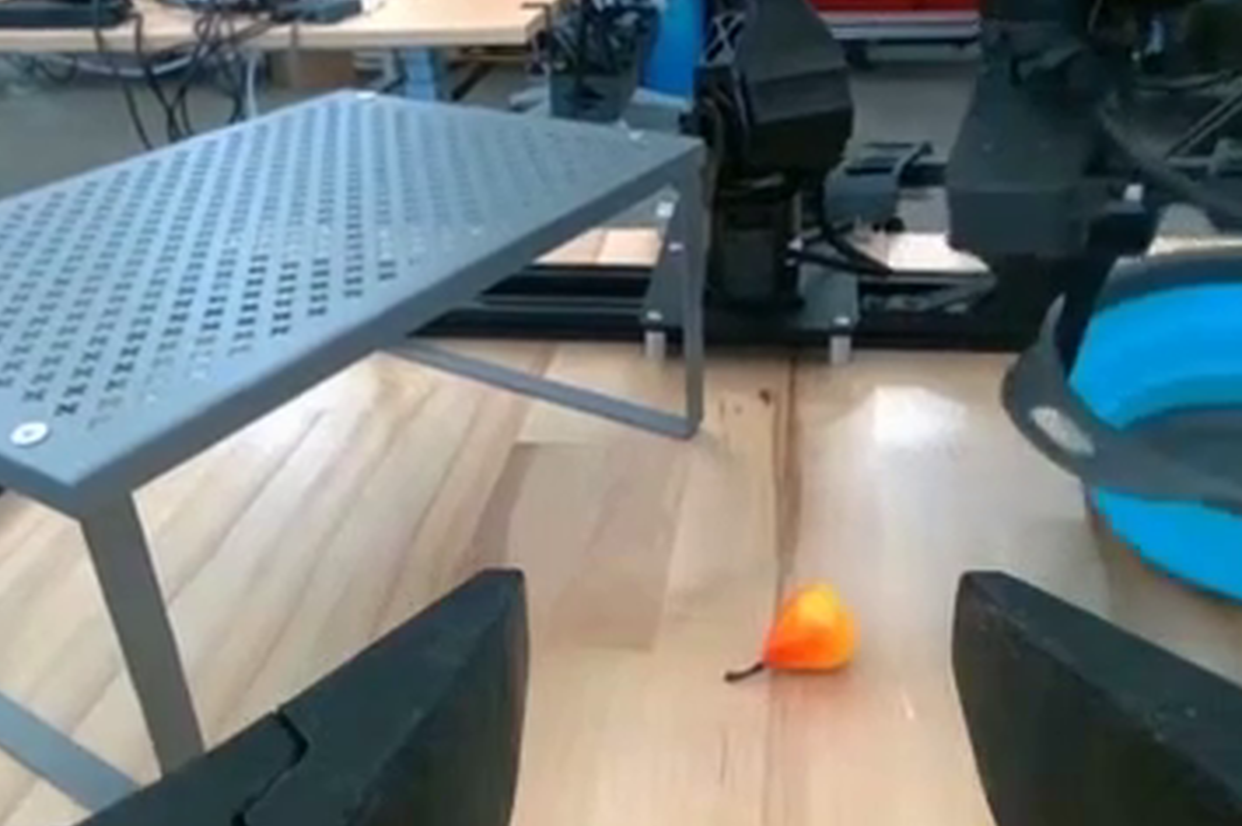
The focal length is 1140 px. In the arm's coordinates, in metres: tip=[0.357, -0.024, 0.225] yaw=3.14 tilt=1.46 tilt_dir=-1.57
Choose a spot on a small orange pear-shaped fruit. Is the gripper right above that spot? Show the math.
Small orange pear-shaped fruit: pixel (813, 645)
Going straight down, the gripper lands: below the picture
Error right in the picture ≈ 0.051 m
Error up in the picture ≈ 0.257 m
Picture right, in the arm's axes = (cos(yaw), sin(yaw)) = (cos(3.14), sin(3.14)) = (-1.000, 0.002)
Picture up, in the arm's axes = (-sin(yaw), cos(yaw)) = (-0.002, -1.000)
Move = error right × picture right + error up × picture up = 0.051 × (-1.000, 0.002) + 0.257 × (-0.002, -1.000) = (-0.052, -0.257) m
Goal = tip + move = (0.357, -0.024) + (-0.052, -0.257) = (0.305, -0.281) m
Distance to move = √((-0.052)² + (-0.257)²) = 0.262 m
Lined up (within 0.02 m)? 0.262 ≥ 0.02, so no
